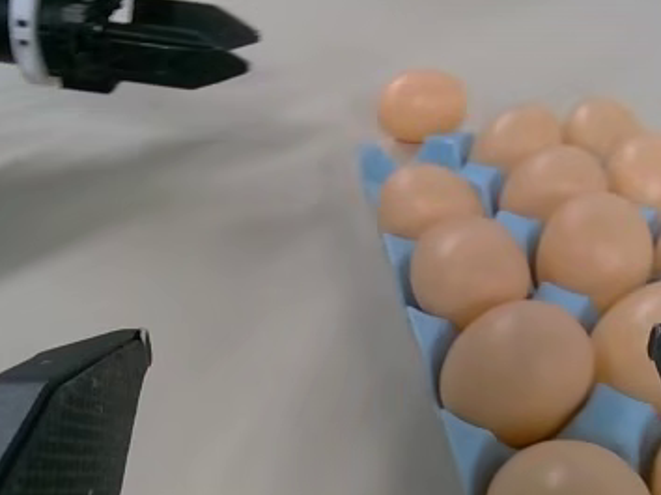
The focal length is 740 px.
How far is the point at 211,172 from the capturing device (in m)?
0.401

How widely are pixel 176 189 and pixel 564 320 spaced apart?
23.6cm

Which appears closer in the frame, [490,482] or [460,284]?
[490,482]

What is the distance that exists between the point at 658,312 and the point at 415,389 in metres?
0.087

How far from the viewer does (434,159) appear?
0.346 metres

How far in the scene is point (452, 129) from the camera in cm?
40.5

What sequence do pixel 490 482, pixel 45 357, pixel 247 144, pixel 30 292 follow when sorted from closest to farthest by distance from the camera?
pixel 45 357 < pixel 490 482 < pixel 30 292 < pixel 247 144

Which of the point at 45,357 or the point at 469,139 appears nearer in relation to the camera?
the point at 45,357

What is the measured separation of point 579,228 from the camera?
0.824 ft

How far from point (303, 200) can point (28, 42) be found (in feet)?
0.488

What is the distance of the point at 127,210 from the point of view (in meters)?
0.374

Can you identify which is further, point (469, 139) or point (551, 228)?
point (469, 139)

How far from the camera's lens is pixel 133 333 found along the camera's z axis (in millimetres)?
102

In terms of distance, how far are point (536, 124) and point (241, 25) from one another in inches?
6.78

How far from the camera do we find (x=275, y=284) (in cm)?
31.5

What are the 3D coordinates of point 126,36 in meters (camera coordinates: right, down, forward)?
(-0.099, -0.102, 0.367)

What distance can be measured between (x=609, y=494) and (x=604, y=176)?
15.4 cm

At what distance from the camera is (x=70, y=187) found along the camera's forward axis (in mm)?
397

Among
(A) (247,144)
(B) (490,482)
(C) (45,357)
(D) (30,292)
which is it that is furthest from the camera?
(A) (247,144)

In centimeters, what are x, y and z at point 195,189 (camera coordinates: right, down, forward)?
(-7.0, -2.9, 38.6)

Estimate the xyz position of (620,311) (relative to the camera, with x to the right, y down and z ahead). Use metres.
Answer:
(0.088, 0.019, 0.220)

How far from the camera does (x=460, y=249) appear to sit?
0.246 metres
